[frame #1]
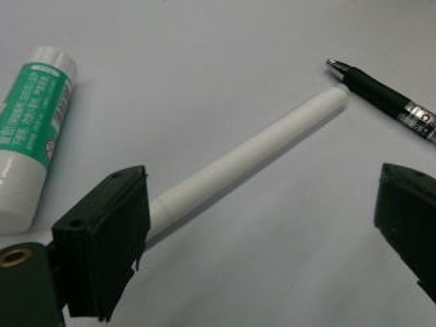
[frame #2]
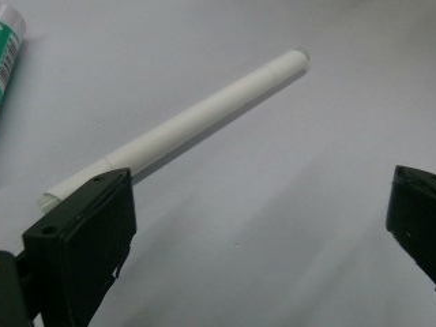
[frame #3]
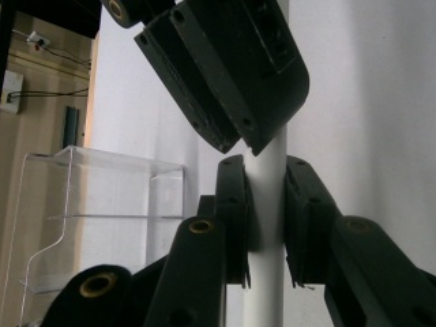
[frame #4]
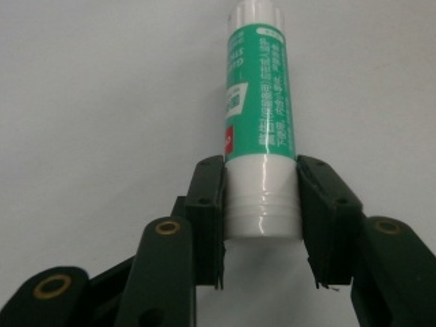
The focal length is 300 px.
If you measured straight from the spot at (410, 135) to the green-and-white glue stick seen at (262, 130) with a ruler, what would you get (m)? 0.103
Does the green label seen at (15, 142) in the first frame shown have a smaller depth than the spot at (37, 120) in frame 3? yep
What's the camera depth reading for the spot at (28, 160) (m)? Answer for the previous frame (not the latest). 0.215
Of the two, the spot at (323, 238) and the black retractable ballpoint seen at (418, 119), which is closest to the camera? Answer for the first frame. spot at (323, 238)
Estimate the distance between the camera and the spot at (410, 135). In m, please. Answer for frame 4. 0.144
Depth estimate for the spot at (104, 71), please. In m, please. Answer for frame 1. 0.188
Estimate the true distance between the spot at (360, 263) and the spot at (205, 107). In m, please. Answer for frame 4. 0.107
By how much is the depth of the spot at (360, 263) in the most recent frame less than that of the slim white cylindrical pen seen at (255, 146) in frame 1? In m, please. 0.074
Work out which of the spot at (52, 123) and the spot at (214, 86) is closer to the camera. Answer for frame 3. spot at (214, 86)
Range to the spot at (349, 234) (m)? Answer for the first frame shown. 0.124
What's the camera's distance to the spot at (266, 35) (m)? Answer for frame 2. 0.181
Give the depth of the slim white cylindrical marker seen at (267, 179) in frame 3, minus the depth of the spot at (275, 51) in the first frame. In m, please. -0.119
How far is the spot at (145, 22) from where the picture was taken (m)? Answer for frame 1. 0.219
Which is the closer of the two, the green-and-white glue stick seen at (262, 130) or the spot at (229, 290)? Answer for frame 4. green-and-white glue stick seen at (262, 130)
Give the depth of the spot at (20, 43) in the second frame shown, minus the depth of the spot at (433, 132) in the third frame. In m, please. 0.044
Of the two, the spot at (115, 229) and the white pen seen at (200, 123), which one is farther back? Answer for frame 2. white pen seen at (200, 123)
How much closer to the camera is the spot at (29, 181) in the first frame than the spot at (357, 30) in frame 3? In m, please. 0.023
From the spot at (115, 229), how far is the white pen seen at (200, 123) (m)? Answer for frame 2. 0.072
